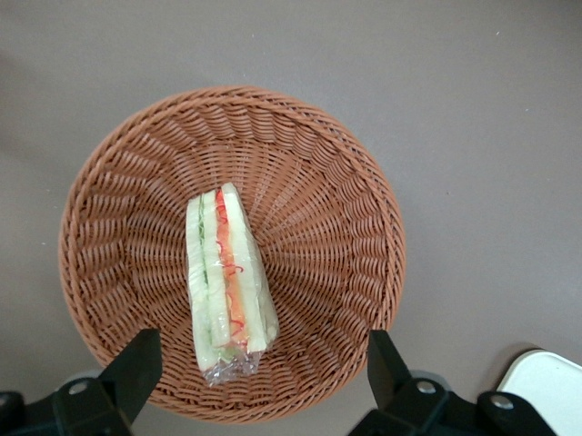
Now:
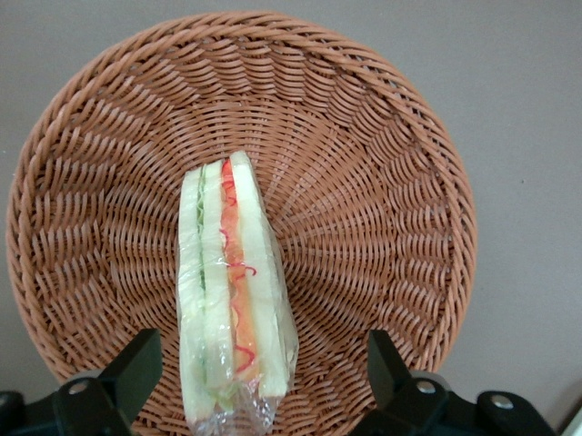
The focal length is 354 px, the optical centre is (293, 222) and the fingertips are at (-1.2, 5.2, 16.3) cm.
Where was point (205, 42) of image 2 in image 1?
[200, 108]
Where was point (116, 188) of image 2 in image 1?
[136, 213]
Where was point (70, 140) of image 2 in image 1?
[104, 181]
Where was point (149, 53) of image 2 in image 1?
[160, 118]
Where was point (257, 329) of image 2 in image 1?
[245, 307]
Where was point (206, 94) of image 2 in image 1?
[202, 141]
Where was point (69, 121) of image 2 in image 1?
[104, 168]
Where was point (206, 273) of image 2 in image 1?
[208, 272]
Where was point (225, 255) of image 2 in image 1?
[220, 259]
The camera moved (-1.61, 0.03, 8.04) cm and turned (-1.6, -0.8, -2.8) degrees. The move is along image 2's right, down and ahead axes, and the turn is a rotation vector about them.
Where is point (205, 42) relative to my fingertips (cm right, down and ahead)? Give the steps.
Match in image 1: (200, 108)
Lens distortion: small
Without the rotation = (200, 108) rotated by (1.6, 0.8, 2.8) degrees = (210, 93)
Parallax in y = 93 - 42 = 51 px
Pixels from centre = 93 - 222 = -129 px
Depth = (focal length · move down - pixels from centre · move ahead) / parallax = (354 · 0.03 - (-129) · 8.04) / 51 = (10.62 - (-1037.16)) / 51 = 1047.78 / 51 = 20.5 cm
Right of the camera = (x - centre x) · depth / focal length = (205 - 293) · 20.5 / 354 = -5.1 cm
Down from the camera = (y - centre y) · depth / focal length = (42 - 222) · 20.5 / 354 = -10.4 cm
Offset = (right, down, depth) - fingertips = (-5.1, -10.4, 20.5) - (-1.2, 5.2, 16.3) = (-3.9, -15.6, 4.2) cm
Between the fingers? no
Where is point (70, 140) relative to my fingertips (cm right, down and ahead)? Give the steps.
Match in image 1: (104, 181)
Lens distortion: small
Without the rotation = (104, 181) rotated by (1.6, 0.8, 2.8) degrees = (112, 162)
Parallax in x = 112 - 70 = 42 px
Pixels from centre = 112 - 293 = -181 px
Depth = (focal length · move right - pixels from centre · move ahead) / parallax = (354 · (-1.61) - (-181) · 8.04) / 42 = (-569.94 - (-1455.24)) / 42 = 885.3 / 42 = 21.1 cm
Right of the camera ≈ -13.4 cm
Down from the camera ≈ -5.0 cm
Offset = (right, down, depth) - fingertips = (-13.4, -5.0, 21.1) - (-1.2, 5.2, 16.3) = (-12.2, -10.2, 4.8) cm
Between the fingers? no
